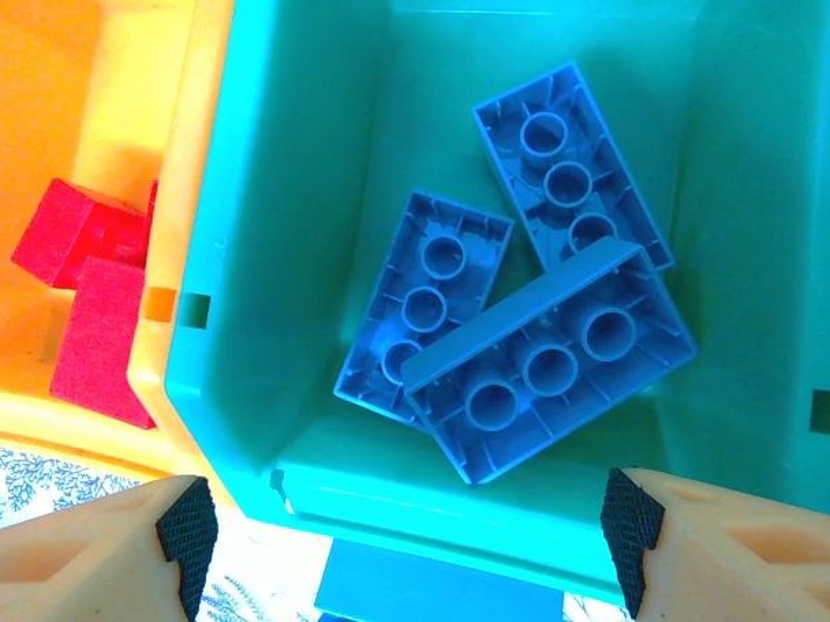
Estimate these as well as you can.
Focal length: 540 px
Does the hand's line of travel pass the blue brick at (x=584, y=336) at a distance of 3 cm or less?

no

In gripper-forward terms, how far away is the blue brick at (x=584, y=336) from the tips? Answer in cm. Roughly is fine.

4 cm

